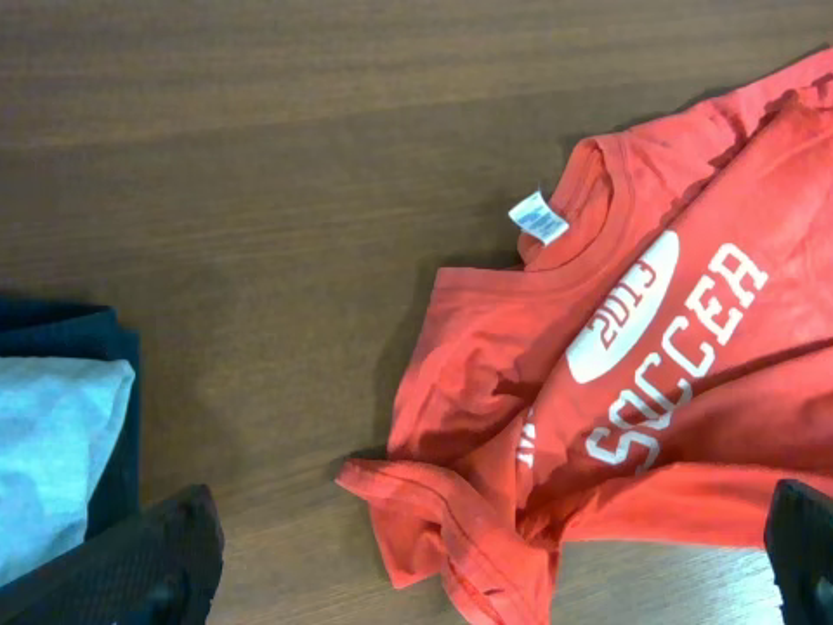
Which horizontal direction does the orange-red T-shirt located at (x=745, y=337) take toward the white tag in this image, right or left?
left
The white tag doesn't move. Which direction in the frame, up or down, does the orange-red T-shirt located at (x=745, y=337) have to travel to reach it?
up
